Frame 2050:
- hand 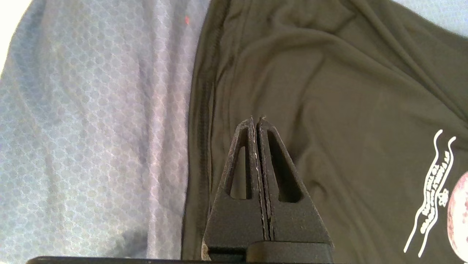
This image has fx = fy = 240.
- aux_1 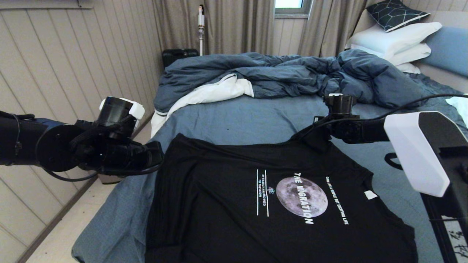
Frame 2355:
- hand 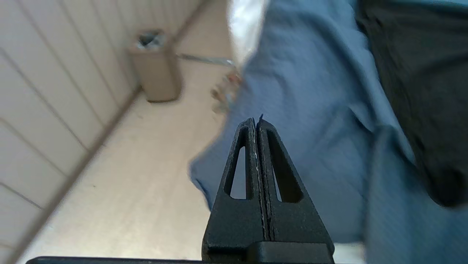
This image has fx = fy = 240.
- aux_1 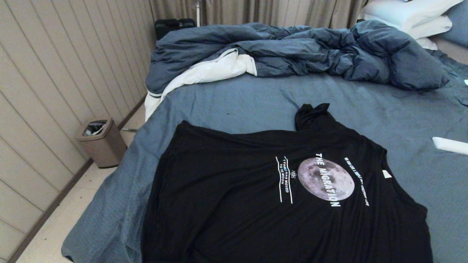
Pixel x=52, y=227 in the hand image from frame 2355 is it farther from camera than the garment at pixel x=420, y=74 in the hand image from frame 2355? Yep.
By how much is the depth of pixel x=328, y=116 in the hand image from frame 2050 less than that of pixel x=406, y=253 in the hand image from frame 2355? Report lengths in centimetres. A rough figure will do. 4
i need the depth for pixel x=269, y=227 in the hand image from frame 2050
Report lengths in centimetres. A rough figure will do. 8
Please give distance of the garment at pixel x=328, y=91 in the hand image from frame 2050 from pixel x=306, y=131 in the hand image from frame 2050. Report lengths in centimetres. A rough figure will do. 5
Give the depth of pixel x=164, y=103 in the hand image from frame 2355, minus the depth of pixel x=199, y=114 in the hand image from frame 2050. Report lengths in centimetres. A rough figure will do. 115
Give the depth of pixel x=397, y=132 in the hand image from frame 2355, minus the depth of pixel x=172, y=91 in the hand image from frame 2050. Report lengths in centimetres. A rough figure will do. 6
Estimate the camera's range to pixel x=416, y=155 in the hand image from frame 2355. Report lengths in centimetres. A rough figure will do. 25
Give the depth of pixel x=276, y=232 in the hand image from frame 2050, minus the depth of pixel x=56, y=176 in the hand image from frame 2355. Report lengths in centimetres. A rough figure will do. -94
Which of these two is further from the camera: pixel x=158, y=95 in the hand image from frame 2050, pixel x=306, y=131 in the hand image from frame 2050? pixel x=306, y=131 in the hand image from frame 2050
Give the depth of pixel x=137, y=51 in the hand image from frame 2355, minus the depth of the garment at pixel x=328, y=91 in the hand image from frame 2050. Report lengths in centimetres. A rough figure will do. 83
